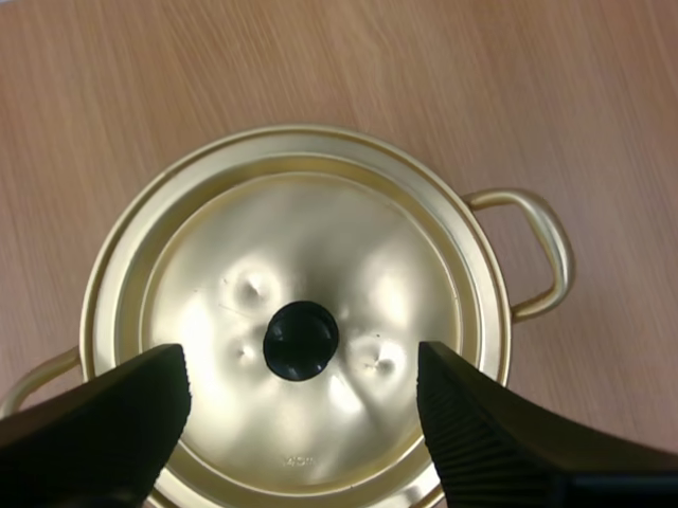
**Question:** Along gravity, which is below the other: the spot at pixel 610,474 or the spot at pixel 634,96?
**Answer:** The spot at pixel 634,96.

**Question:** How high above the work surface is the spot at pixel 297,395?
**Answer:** 6.7 centimeters.

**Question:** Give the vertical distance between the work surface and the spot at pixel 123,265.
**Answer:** 7.1 centimeters.

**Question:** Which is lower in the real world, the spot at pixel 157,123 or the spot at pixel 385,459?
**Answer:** The spot at pixel 157,123.

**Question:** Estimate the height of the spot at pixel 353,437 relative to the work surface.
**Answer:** 6.6 centimeters.

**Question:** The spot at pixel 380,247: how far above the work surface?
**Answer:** 6.4 centimeters.

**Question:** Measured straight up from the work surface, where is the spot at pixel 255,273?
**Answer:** 6.4 centimeters.

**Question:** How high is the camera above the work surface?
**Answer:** 24.0 centimeters.

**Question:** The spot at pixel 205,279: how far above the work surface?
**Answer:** 6.3 centimeters.

